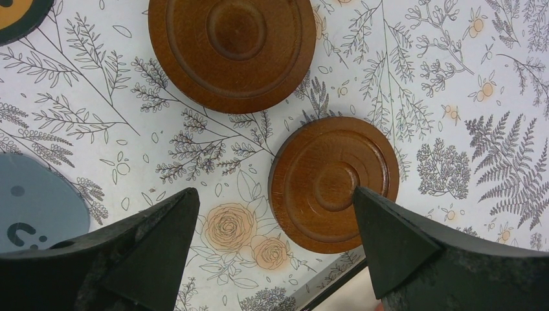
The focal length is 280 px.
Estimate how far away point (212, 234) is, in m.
0.208
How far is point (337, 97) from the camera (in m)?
0.219
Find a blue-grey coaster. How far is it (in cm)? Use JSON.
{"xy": [44, 216], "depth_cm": 17.8}
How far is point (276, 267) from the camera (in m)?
0.226
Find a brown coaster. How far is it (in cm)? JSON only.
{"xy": [336, 157], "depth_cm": 21.7}
